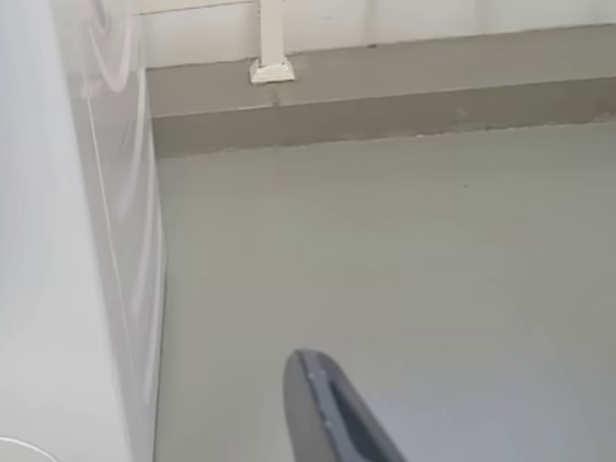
<question>Depth to the point at column 45, row 190, please.</question>
<answer>approx. 40.4 cm</answer>
<question>Estimate the real-world distance between the point at column 45, row 190 and the point at column 170, row 237.</question>
<answer>approx. 59.2 cm</answer>
<question>Where along the depth axis is the point at column 351, row 122, counting from the camera?</question>
<answer>approx. 123.5 cm</answer>
<question>What's the depth to the point at column 500, row 453?</question>
<answer>approx. 69.5 cm</answer>
<question>Judge whether the point at column 261, row 182 lies more than 70 cm away from the camera. Reply YES or NO.</question>
<answer>YES</answer>
